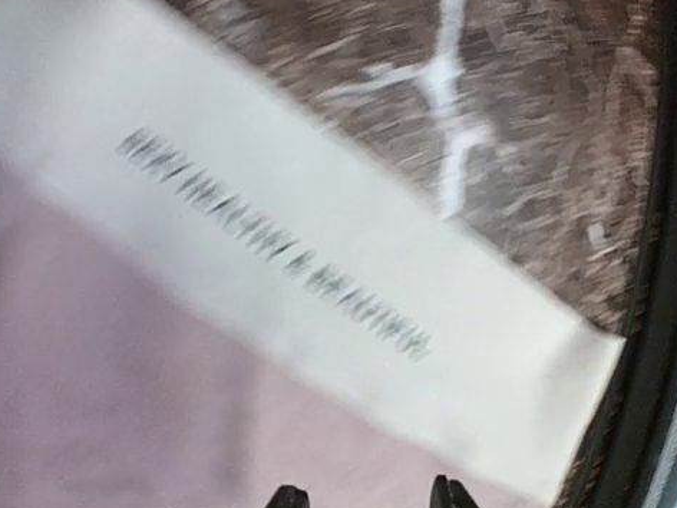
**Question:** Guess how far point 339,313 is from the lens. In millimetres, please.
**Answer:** Around 170 mm.

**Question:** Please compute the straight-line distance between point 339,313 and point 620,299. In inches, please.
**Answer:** Around 5.0 in.

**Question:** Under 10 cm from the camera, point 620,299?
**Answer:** No.

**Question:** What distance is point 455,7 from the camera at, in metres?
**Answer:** Around 0.175 m.

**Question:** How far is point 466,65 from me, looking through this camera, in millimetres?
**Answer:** Around 177 mm.

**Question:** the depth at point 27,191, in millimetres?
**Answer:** Around 147 mm.

